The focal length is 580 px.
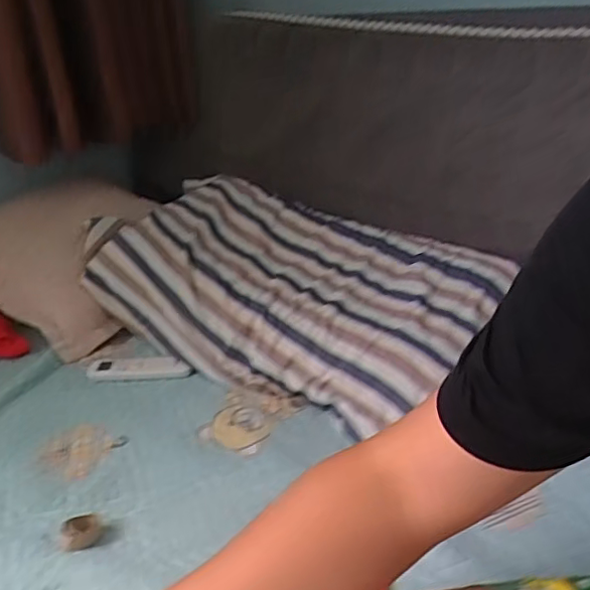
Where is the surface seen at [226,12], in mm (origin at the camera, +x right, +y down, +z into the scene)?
(-111, -453, 931)

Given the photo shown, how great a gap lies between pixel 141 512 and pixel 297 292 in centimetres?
34.2

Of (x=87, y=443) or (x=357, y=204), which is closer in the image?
(x=87, y=443)

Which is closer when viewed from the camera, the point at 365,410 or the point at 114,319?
the point at 365,410

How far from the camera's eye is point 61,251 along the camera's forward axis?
0.924m

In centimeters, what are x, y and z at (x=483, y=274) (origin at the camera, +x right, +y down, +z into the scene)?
(24.8, -2.7, 76.4)

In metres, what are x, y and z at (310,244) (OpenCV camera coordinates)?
(0.024, -0.078, 0.891)

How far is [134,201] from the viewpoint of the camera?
1058mm

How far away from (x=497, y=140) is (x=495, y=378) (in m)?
0.664

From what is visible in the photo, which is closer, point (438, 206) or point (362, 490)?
point (362, 490)

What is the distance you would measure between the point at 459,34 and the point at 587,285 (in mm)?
719

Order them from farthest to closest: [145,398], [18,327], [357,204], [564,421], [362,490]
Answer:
1. [357,204]
2. [18,327]
3. [145,398]
4. [362,490]
5. [564,421]

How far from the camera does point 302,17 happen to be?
941 millimetres

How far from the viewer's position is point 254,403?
75.5 cm

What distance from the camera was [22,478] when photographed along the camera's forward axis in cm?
65.6

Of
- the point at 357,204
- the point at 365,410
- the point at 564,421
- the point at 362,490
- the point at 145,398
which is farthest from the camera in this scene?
the point at 357,204

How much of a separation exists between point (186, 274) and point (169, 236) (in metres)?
0.087

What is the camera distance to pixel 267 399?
760 mm

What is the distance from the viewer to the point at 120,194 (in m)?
1.078

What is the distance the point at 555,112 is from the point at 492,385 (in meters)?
0.673

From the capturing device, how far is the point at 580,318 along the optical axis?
26.5 cm

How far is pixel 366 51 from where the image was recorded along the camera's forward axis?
0.911 meters

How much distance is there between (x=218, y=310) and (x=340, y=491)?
457 millimetres
